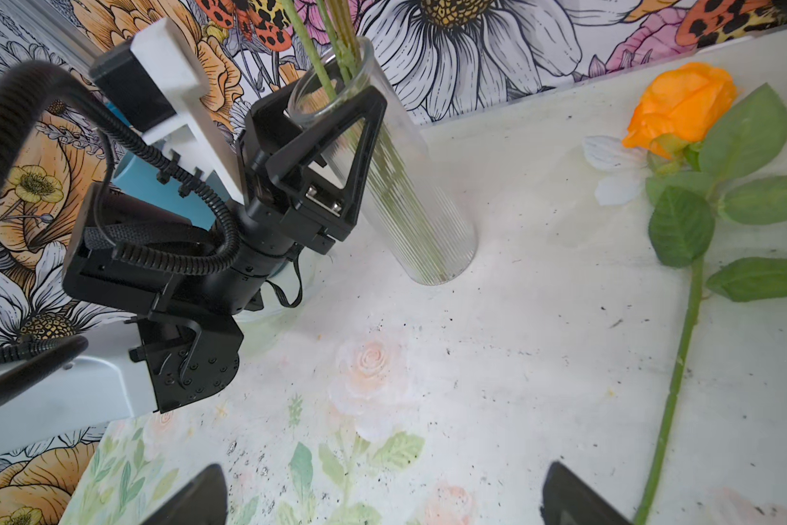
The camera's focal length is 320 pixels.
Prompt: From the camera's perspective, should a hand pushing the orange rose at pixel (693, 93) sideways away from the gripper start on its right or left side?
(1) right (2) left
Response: (2)

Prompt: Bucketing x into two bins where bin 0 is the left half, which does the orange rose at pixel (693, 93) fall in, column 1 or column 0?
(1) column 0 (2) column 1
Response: (2)

